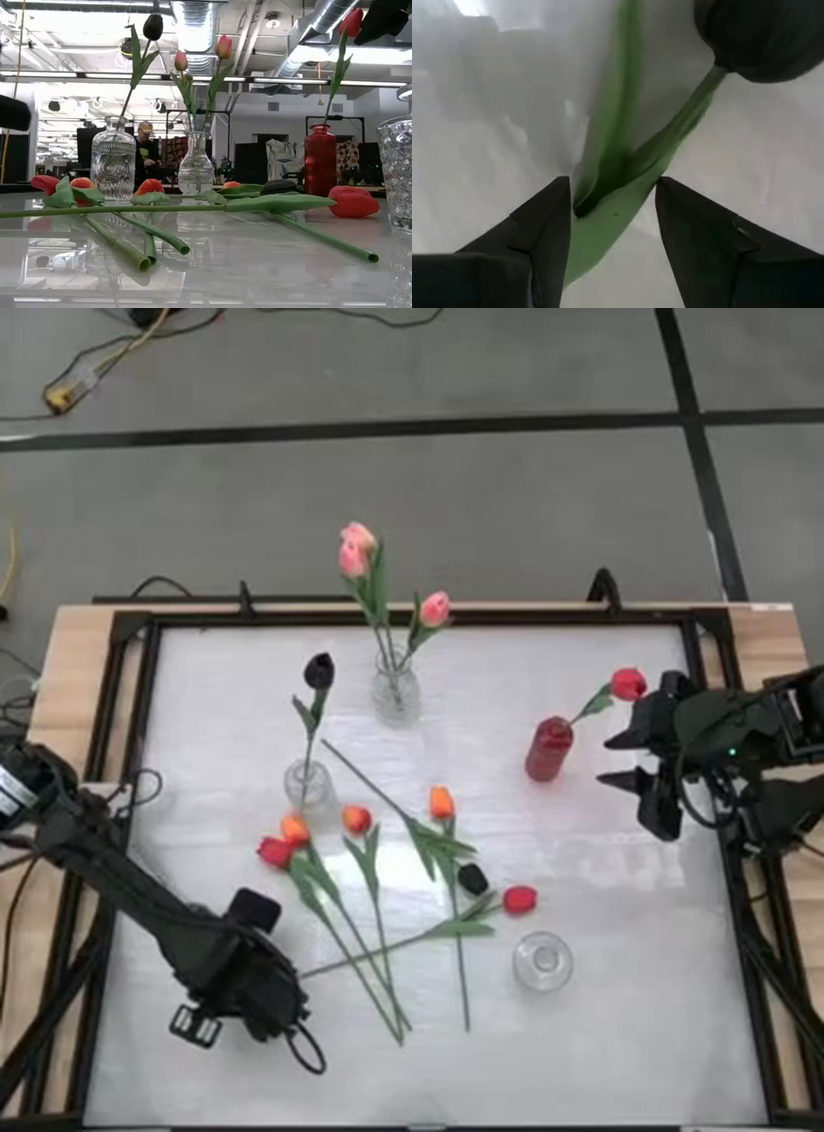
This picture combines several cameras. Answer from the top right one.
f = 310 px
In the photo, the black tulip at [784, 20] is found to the right of the gripper.
